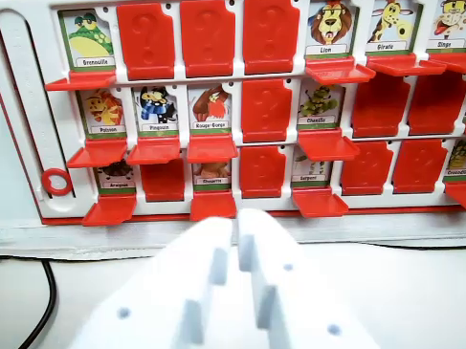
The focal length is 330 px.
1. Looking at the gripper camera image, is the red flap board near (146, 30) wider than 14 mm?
yes
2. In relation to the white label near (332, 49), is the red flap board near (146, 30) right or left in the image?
left
